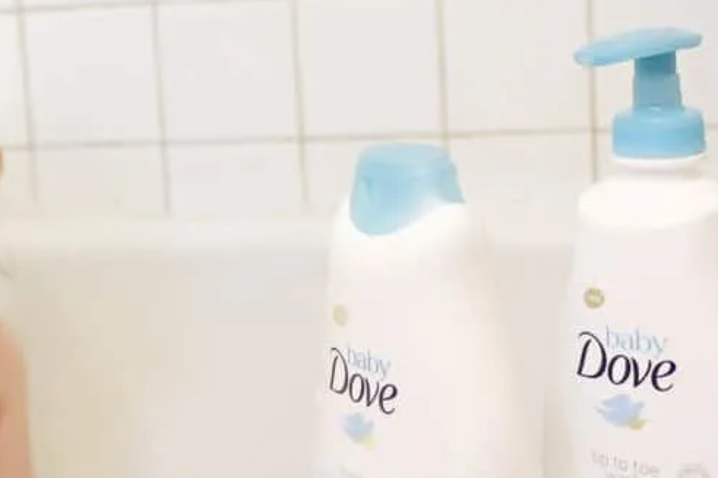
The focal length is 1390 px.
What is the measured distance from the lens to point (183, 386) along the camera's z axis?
51.6 inches

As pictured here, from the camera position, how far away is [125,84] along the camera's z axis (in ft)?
4.38

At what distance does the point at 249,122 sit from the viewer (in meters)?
1.34

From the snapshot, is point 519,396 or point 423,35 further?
point 423,35

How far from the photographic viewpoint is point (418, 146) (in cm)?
61

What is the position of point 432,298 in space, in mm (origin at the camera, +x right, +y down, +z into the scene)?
(30, 25, 578)

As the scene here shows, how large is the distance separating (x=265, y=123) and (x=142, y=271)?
187mm

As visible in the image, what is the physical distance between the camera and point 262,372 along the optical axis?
1298 mm

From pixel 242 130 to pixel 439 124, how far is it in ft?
0.62

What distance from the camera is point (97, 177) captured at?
136 centimetres

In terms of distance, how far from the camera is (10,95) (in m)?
1.35

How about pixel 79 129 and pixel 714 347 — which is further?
pixel 79 129

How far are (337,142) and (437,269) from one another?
770 mm

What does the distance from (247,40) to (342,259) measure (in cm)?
75

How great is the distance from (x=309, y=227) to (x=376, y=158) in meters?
0.71

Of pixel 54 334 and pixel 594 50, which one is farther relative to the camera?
pixel 54 334

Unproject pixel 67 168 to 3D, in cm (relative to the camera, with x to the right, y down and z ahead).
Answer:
(-29, -7, 136)

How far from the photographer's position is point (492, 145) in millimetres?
1330

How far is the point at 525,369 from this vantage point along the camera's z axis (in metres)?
1.25

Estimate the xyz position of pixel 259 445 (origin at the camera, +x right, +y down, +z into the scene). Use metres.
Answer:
(-0.09, 0.19, 1.31)

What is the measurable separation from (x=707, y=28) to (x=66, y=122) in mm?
611
